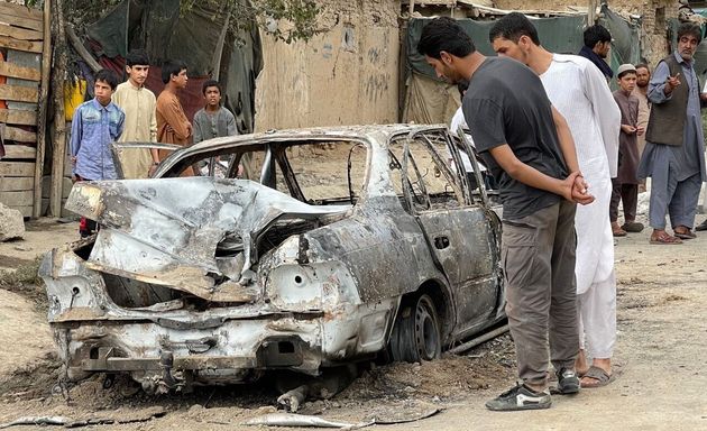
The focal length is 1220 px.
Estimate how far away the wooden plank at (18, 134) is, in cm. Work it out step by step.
Edge pixels: (0, 130), (36, 138)
Real span ~ 39.6 cm
Span in the image = sqrt((36 - 0)**2 + (138 - 130)**2) = 37 px
Depth = focal length * real span / span in the image = 1220 * 39.6 / 37 = 1305.7 cm
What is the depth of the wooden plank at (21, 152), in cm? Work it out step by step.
Edge pixels: (5, 151), (36, 151)
Real span ~ 33.4 cm
Span in the image = 36 - 5 = 31 px
Depth = focal length * real span / span in the image = 1220 * 33.4 / 31 = 1314.5 cm
